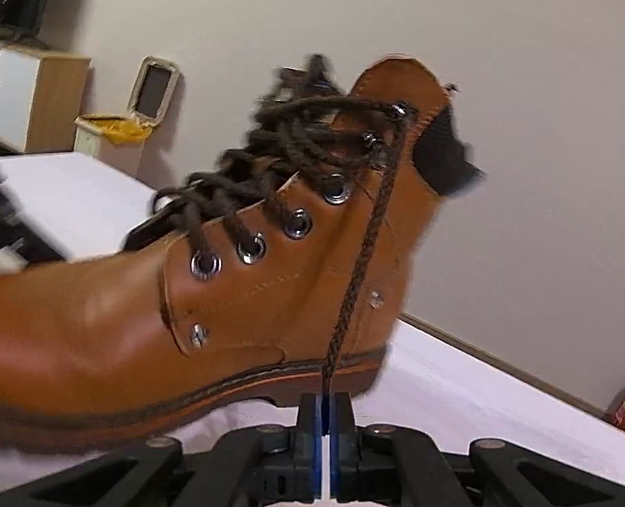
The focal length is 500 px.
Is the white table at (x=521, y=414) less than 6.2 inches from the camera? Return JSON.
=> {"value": false}
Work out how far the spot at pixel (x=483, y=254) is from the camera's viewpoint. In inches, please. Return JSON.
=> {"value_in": 71.2}
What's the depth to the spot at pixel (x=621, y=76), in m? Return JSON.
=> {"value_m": 1.439}
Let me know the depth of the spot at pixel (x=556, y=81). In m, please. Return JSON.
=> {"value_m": 1.549}
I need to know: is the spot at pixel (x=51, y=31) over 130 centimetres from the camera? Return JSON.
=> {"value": true}
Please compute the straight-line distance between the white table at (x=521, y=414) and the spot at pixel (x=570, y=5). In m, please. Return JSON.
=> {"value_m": 1.681}
